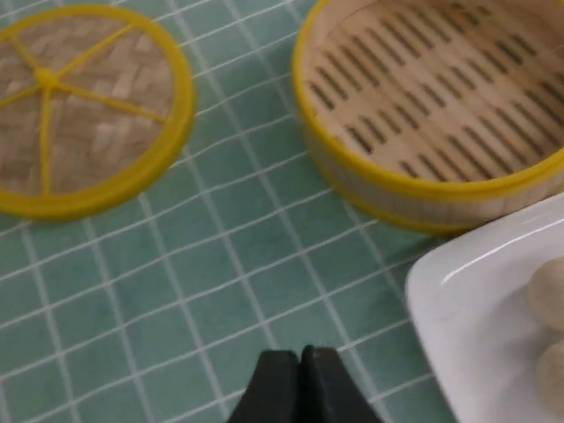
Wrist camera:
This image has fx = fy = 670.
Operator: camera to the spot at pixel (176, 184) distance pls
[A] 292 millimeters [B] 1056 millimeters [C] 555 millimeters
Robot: [C]
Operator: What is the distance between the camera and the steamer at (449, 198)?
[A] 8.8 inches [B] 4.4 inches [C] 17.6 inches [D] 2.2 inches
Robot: [C]
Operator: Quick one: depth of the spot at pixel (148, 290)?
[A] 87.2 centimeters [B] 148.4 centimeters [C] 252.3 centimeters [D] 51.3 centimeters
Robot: [D]
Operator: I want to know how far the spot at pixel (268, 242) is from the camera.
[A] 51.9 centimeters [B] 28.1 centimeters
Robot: [A]
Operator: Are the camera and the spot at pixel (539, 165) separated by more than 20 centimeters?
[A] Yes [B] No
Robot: [A]
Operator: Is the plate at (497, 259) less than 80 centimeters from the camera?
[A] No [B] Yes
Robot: [B]
